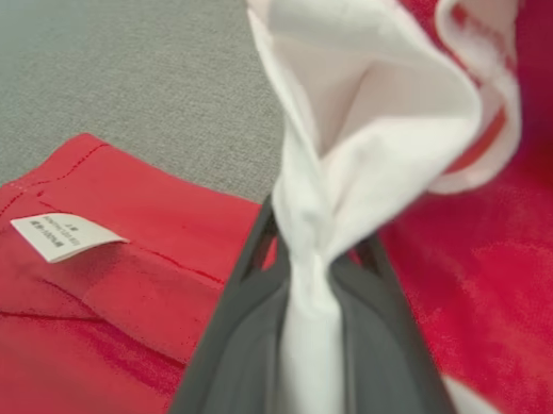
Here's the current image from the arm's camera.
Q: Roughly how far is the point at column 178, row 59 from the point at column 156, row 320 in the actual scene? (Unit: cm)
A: 18.7 cm or so.
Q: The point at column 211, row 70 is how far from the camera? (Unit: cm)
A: The camera is 30.3 cm from the point at column 211, row 70.
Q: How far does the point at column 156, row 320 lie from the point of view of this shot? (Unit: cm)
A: Depth: 19.1 cm.
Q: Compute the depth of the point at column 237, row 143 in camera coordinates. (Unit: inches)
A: That's 10.0 in.
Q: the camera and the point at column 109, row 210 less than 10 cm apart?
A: nope
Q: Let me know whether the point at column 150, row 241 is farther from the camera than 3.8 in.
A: yep
